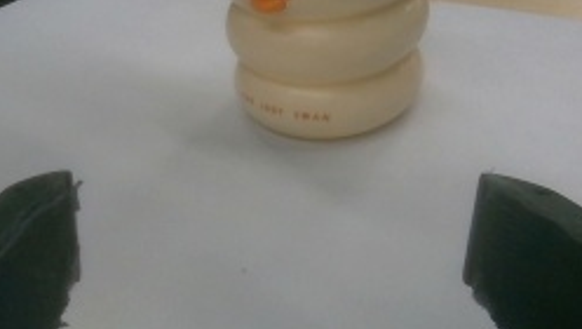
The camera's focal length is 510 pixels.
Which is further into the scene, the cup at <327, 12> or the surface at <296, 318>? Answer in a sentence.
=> Seen from the camera, of the cup at <327, 12> and the surface at <296, 318> the further one is the cup at <327, 12>.
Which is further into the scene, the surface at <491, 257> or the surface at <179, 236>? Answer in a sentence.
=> Seen from the camera, of the surface at <491, 257> and the surface at <179, 236> the further one is the surface at <179, 236>.
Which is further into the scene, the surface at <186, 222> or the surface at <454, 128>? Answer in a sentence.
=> Seen from the camera, of the surface at <186, 222> and the surface at <454, 128> the further one is the surface at <454, 128>.
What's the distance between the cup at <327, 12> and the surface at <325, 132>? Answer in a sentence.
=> The straight-line distance between the cup at <327, 12> and the surface at <325, 132> is 62 mm.
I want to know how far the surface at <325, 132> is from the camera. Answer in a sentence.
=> Relative to the camera, the surface at <325, 132> sits at a depth of 267 mm.
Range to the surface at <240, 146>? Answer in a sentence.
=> By my estimate, the surface at <240, 146> is 278 mm from the camera.
